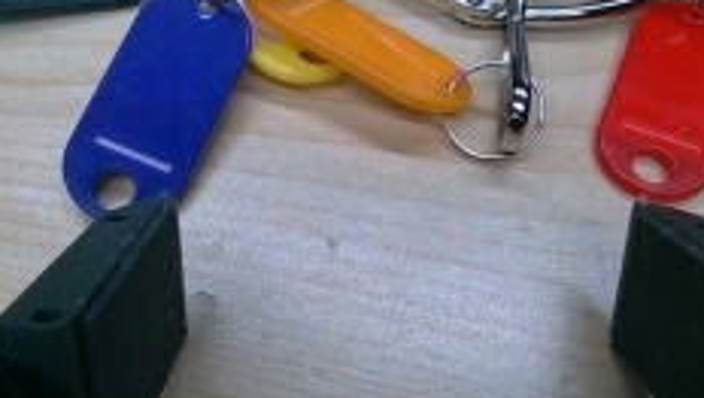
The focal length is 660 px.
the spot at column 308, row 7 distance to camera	5 inches
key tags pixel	column 341, row 7
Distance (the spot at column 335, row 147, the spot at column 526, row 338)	2 inches
